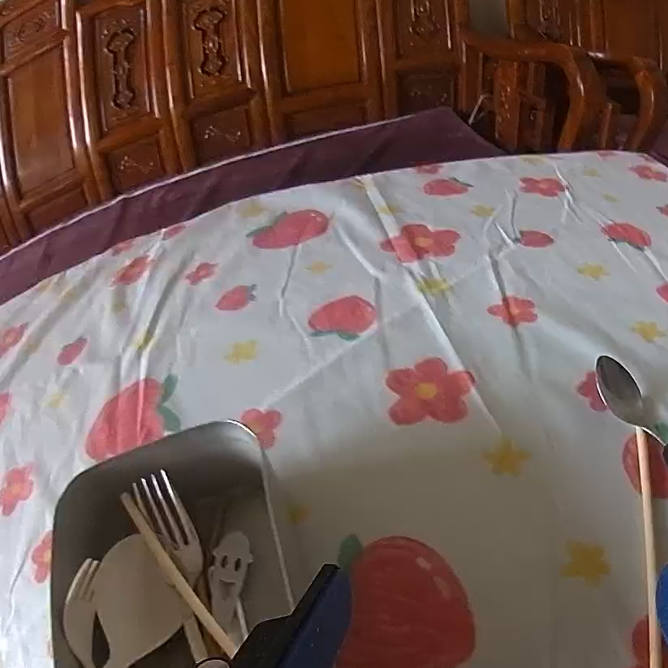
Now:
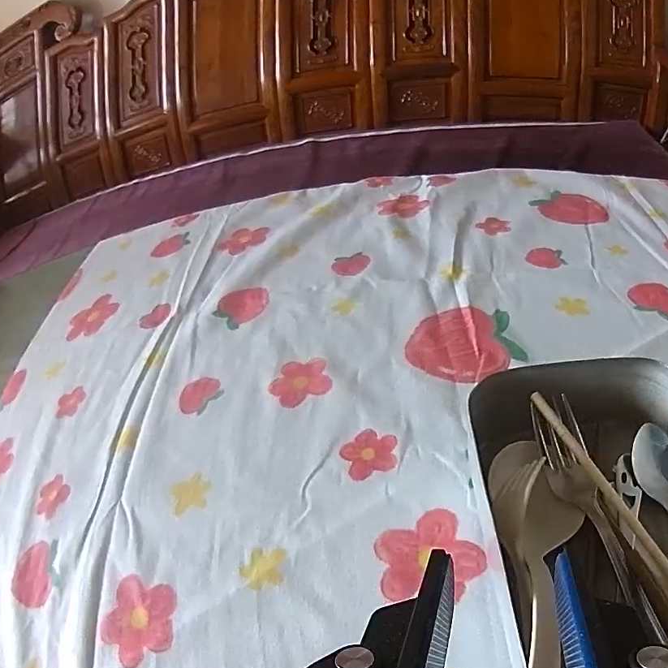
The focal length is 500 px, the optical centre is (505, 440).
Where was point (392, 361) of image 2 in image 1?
[75, 455]
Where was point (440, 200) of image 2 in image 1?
[163, 256]
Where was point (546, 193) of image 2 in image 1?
[271, 218]
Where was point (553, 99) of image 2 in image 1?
[357, 102]
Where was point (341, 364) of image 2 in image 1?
[42, 465]
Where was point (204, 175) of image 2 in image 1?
[31, 255]
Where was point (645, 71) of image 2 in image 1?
[451, 53]
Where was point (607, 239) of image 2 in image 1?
[313, 257]
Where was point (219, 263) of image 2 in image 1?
out of view
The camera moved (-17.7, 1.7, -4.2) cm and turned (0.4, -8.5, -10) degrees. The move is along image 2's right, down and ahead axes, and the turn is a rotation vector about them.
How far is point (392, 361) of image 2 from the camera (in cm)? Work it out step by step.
Same point in image 1: (75, 455)
Lens distortion: too large to triangulate
Depth by eye ≈ 33.3 cm
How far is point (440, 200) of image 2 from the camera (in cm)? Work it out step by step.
Same point in image 1: (163, 256)
Lens distortion: too large to triangulate
Depth by eye ≈ 48.1 cm
